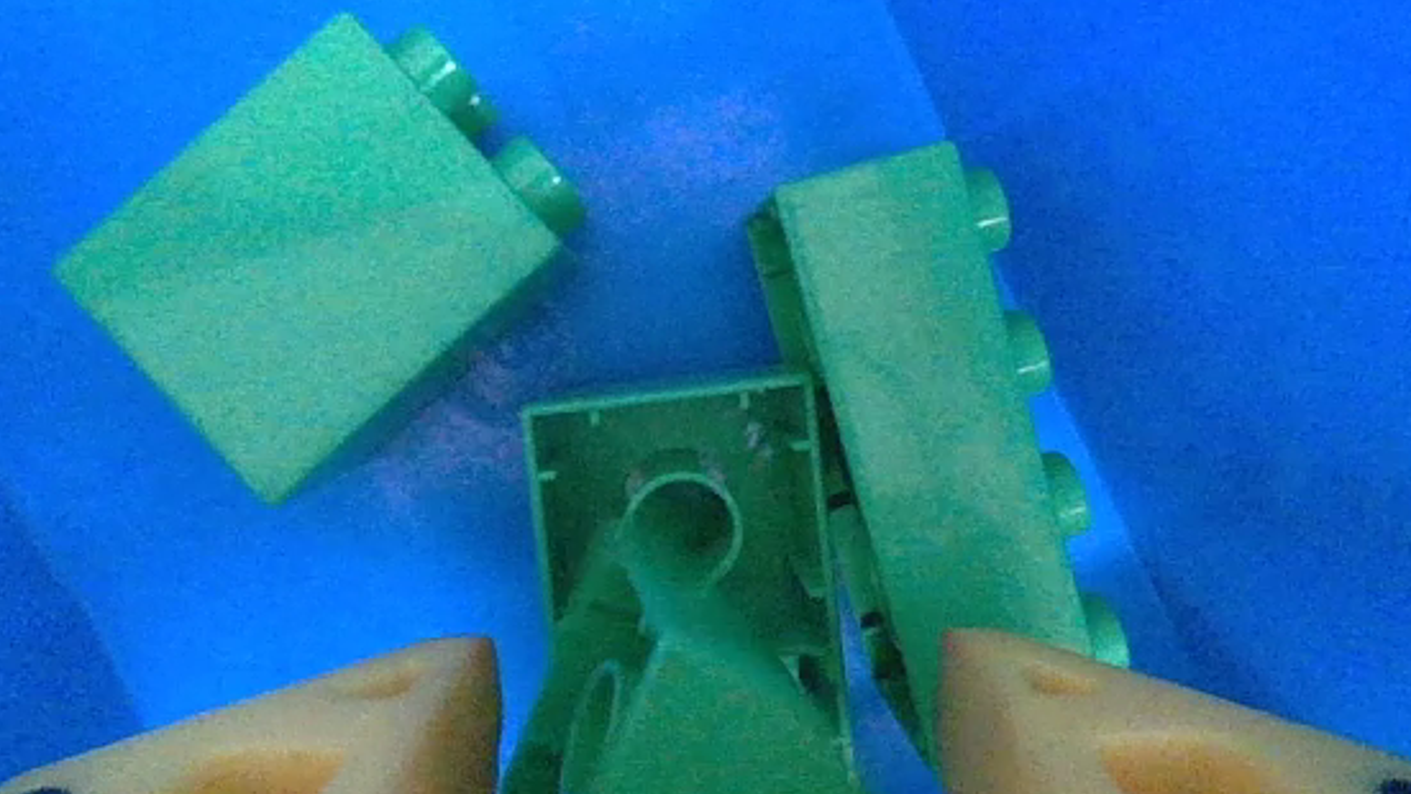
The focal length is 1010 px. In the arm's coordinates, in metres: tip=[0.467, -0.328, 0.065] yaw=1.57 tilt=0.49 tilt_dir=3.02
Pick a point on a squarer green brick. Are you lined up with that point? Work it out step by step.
Squarer green brick: at (303, 285)
Going straight down, the gripper lands at: (712, 689)
Offset right in the picture ≈ -0.040 m
Offset up in the picture ≈ 0.038 m
Picture right, in the arm's axes = (cos(yaw), sin(yaw)) = (cos(1.57), sin(1.57)) = (0.001, 1.000)
Picture up, in the arm's axes = (-sin(yaw), cos(yaw)) = (-1.000, 0.001)
Move = offset right × picture right + offset up × picture up = -0.040 × (0.001, 1.000) + 0.038 × (-1.000, 0.001) = (-0.038, -0.040) m
Goal = tip + move = (0.467, -0.328) + (-0.038, -0.040) = (0.429, -0.368) m
Distance to move = √((-0.038)² + (-0.040)²) = 0.055 m
Lined up (within 0.02 m)? 0.055 ≥ 0.02, so no
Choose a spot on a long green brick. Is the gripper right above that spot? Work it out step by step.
Long green brick: at (930, 413)
Going straight down, the gripper lands at: (712, 689)
Offset right in the picture ≈ 0.022 m
Offset up in the picture ≈ 0.025 m
Picture right, in the arm's axes = (cos(yaw), sin(yaw)) = (cos(1.57), sin(1.57)) = (0.001, 1.000)
Picture up, in the arm's axes = (-sin(yaw), cos(yaw)) = (-1.000, 0.001)
Move = offset right × picture right + offset up × picture up = 0.022 × (0.001, 1.000) + 0.025 × (-1.000, 0.001) = (-0.025, 0.022) m
Goal = tip + move = (0.467, -0.328) + (-0.025, 0.022) = (0.442, -0.306) m
Distance to move = √((-0.025)² + 0.022²) = 0.033 m
Lined up (within 0.02 m)? 0.033 ≥ 0.02, so no
